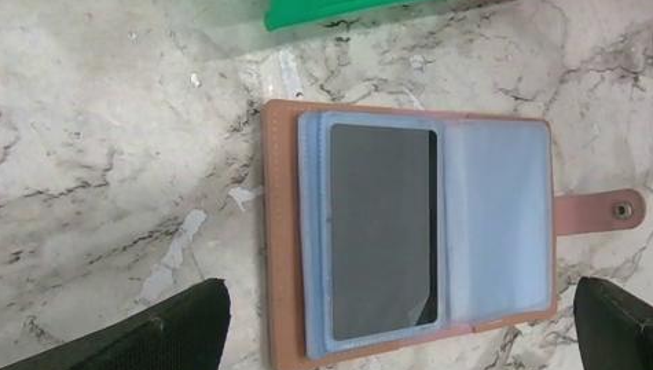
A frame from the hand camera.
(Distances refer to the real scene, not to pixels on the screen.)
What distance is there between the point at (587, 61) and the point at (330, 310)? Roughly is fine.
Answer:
0.21 meters
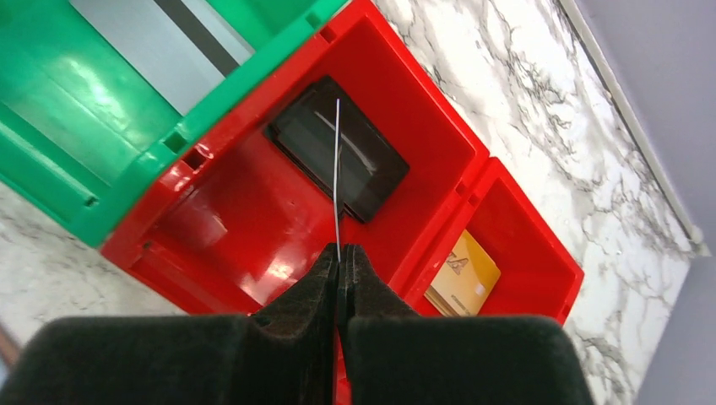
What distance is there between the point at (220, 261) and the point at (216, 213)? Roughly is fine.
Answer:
0.03 meters
